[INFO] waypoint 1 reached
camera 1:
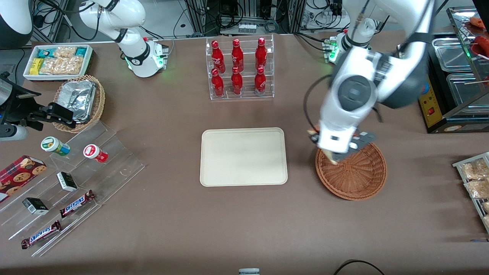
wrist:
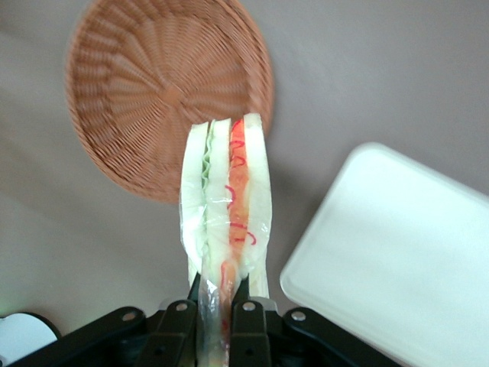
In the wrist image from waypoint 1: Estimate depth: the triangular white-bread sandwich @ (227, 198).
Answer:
161 millimetres.
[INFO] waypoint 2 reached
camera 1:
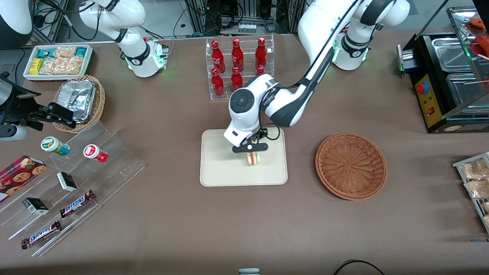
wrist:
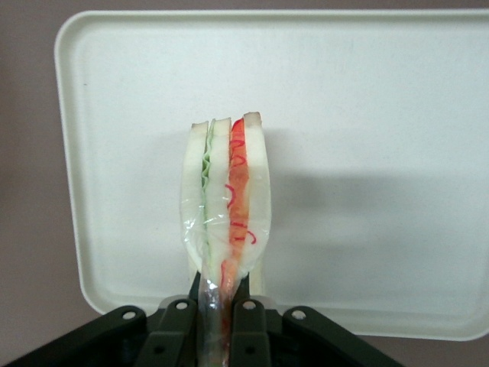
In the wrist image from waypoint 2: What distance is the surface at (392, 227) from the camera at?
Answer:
256 millimetres.
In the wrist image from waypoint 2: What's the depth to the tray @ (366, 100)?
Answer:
236 millimetres.
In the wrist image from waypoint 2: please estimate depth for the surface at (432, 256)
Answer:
260 millimetres.
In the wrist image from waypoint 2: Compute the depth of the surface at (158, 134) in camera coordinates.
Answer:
253 millimetres.
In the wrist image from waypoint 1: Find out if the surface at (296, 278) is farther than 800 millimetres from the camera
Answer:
Nope.
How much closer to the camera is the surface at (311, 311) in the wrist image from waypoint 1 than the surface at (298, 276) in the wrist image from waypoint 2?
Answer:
160 millimetres.
